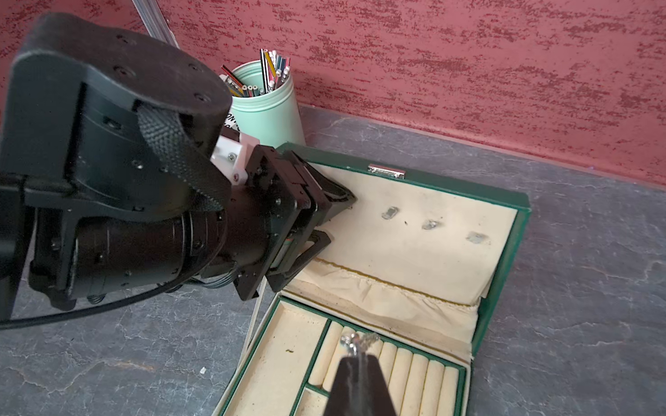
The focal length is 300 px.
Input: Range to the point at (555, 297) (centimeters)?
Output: about 38.3 centimeters
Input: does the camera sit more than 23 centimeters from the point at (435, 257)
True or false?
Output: true
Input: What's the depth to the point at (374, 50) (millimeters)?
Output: about 553 millimeters
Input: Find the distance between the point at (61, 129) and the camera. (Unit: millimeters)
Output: about 121 millimeters
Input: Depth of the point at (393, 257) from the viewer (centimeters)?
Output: about 31.4 centimeters
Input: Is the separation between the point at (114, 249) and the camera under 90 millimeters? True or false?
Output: false
